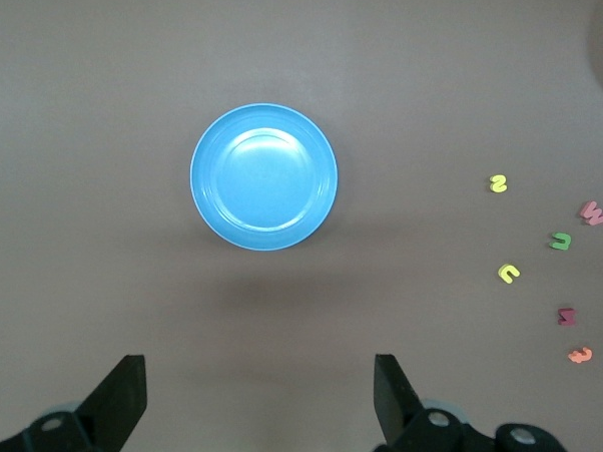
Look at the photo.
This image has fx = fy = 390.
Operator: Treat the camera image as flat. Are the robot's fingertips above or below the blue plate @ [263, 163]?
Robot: below
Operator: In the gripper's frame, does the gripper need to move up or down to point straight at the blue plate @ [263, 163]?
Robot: up
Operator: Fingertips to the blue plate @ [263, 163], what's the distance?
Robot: approximately 39.3 centimetres
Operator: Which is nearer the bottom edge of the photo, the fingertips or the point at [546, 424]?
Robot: the point at [546, 424]
